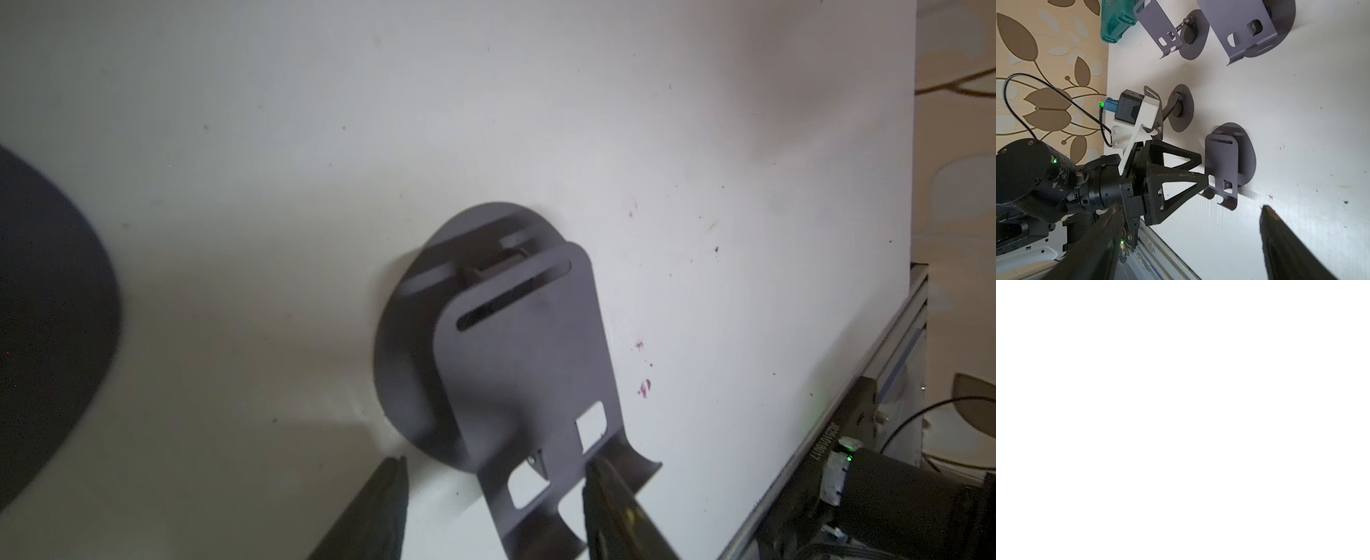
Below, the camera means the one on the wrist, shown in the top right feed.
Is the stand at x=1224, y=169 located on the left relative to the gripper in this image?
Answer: No.
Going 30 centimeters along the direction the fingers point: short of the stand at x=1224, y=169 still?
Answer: No.
